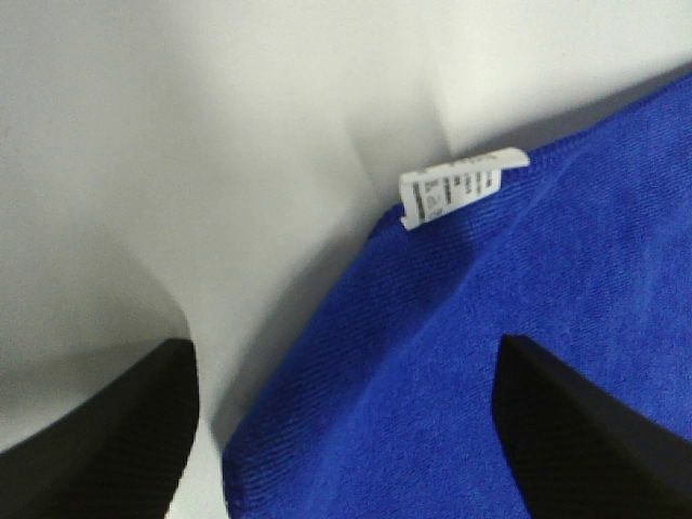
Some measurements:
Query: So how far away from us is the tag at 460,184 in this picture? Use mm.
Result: 122
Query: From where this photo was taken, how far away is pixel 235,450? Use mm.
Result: 123
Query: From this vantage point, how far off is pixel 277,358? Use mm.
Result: 137
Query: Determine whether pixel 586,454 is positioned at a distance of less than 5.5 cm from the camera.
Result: no
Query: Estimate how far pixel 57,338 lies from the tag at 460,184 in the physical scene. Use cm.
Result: 9.2
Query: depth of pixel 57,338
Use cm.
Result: 11.1
